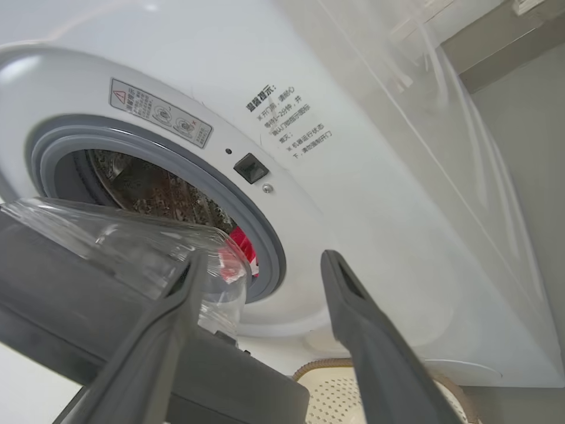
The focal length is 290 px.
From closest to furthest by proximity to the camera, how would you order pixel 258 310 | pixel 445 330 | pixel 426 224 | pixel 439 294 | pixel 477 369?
pixel 426 224
pixel 439 294
pixel 445 330
pixel 477 369
pixel 258 310

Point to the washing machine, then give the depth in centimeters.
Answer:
[349,206], 20.8 centimeters

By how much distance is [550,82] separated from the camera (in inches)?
25.18

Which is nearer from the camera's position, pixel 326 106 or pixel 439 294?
pixel 326 106

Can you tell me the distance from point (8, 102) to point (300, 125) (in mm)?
261

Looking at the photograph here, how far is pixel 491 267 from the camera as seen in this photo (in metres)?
0.240

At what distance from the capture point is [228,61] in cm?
14.9

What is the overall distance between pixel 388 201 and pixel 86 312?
18.1cm

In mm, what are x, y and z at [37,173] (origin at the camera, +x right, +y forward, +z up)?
(-285, 303, 45)

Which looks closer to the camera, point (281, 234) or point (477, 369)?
point (281, 234)

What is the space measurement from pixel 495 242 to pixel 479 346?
0.123m

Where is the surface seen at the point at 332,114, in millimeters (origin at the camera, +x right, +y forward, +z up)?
(27, 159, 53)

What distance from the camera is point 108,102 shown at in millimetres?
207

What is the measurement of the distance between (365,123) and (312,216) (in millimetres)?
107

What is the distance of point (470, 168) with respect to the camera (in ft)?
0.978

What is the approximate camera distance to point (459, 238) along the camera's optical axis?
20.7cm

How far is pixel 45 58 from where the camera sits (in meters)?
0.179

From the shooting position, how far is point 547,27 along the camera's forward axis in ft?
2.207
